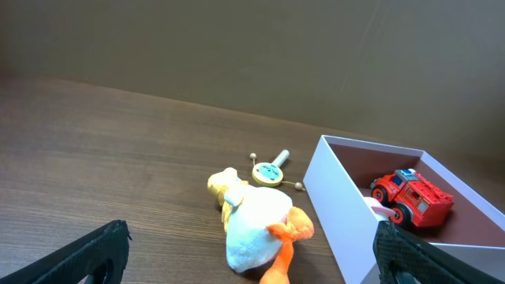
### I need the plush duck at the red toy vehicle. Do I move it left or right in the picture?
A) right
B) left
A) right

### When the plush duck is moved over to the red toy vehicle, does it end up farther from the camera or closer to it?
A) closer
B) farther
B) farther

